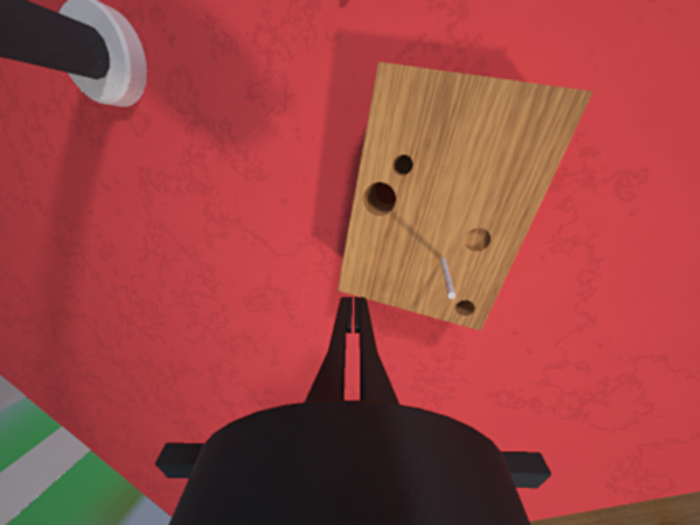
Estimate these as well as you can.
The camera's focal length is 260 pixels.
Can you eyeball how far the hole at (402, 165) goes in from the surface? 1.2in
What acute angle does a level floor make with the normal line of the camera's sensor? 65 deg
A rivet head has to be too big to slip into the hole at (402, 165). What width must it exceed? 0.6in
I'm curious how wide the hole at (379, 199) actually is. 1.0in
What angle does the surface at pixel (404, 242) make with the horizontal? 0 deg
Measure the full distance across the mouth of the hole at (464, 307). 0.6in
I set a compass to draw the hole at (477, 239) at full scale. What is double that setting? 0.7in
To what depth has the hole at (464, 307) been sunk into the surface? 1.0in
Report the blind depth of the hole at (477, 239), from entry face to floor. 0.2in
